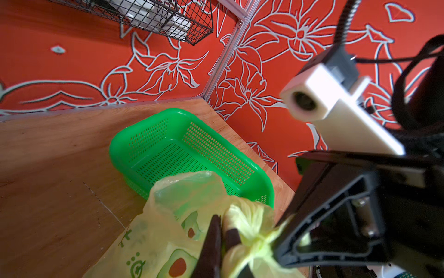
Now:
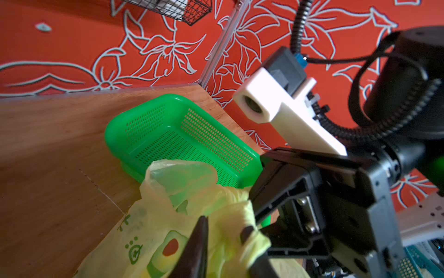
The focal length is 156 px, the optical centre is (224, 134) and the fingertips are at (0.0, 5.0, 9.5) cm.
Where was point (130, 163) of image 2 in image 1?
[132, 176]
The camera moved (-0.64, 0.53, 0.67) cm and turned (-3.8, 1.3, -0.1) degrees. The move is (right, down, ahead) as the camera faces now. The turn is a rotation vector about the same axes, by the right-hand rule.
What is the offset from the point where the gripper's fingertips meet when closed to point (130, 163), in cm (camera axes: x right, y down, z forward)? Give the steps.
Match in image 1: (132, 176)
Lens distortion: small
Without the rotation = (132, 176) rotated by (3.8, -1.3, 0.1) degrees = (129, 165)
Parallax in y = 165 - 163 = 2 px, too small to triangulate
Depth by eye: about 26.4 cm
Right of the camera: about -16.0 cm
Down from the camera: about 4.6 cm
Offset = (right, down, depth) - fingertips = (-16.0, 4.6, 26.4) - (0.0, 5.0, 9.5) = (-16.0, -0.4, 16.9) cm
Between the fingers? no
